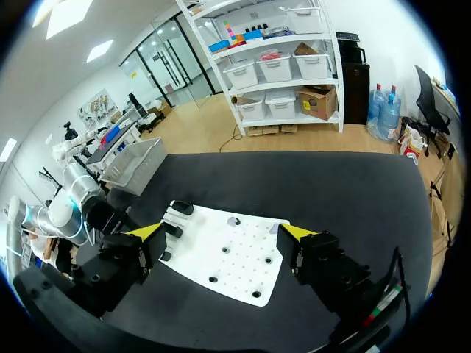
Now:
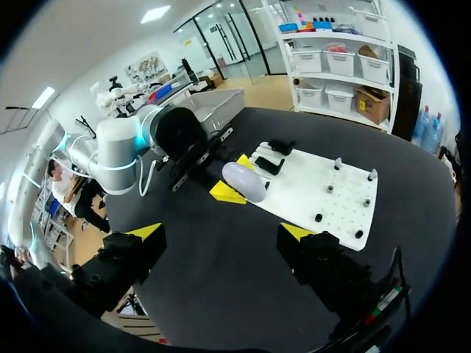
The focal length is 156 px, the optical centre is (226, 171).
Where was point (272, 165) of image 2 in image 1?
[174, 230]
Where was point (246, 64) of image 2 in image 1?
[190, 88]
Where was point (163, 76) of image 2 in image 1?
[114, 113]
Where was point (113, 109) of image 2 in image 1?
[69, 160]
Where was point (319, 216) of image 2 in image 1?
[212, 278]
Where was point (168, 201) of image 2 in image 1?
hidden
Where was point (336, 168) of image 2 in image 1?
[237, 222]
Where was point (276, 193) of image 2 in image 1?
[180, 256]
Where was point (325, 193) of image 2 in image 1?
[223, 253]
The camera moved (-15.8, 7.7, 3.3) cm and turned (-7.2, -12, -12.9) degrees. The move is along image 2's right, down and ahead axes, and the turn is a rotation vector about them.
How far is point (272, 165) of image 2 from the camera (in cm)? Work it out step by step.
Match in image 1: (174, 230)
Lens distortion: too large to triangulate
Depth ≈ 30.0 cm
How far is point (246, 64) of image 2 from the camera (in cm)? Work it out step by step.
Match in image 1: (190, 88)
Lens distortion: too large to triangulate
Depth ≈ 307.2 cm
